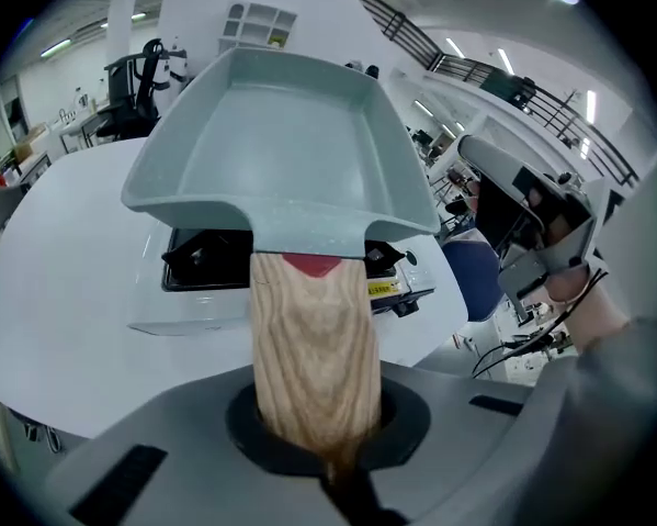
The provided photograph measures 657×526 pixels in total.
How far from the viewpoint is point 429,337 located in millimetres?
282

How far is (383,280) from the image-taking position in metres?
0.179

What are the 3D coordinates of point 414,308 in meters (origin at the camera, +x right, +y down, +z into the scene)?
(0.116, 0.060, 0.207)

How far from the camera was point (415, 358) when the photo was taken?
24.8cm

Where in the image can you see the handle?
(316, 346)

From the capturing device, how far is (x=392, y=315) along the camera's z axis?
269mm

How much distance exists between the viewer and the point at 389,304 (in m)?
0.182

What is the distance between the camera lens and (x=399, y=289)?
0.604ft

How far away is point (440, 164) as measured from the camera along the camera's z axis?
302.9cm

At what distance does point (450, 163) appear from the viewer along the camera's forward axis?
2.926m

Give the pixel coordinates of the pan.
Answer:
[282, 149]
